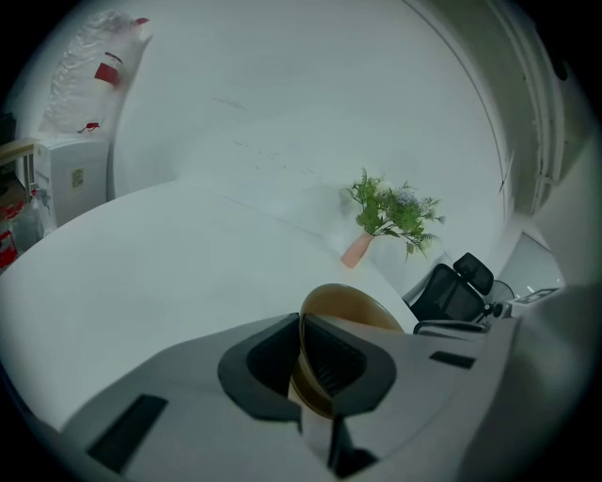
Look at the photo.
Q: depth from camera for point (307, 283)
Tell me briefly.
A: 0.290 m or so.
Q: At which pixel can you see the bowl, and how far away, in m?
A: (353, 305), 0.143 m
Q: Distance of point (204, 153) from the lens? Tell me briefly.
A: The depth is 0.375 m.
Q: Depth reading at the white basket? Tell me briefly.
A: I can't see the white basket here.
